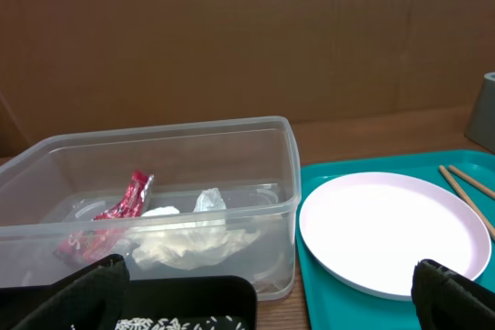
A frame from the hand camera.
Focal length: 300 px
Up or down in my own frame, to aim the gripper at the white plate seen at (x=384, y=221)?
Down

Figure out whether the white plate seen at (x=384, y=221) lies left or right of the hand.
Right

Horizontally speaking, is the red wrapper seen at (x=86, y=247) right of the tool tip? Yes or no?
No

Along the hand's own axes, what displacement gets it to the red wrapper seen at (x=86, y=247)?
148 millimeters left, then 90 millimeters down, then 112 millimeters forward

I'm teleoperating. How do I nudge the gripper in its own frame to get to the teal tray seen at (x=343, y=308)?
63 millimeters right, then 154 millimeters down, then 107 millimeters forward

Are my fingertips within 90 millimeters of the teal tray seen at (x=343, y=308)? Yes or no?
No

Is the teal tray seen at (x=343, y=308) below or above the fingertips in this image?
Below

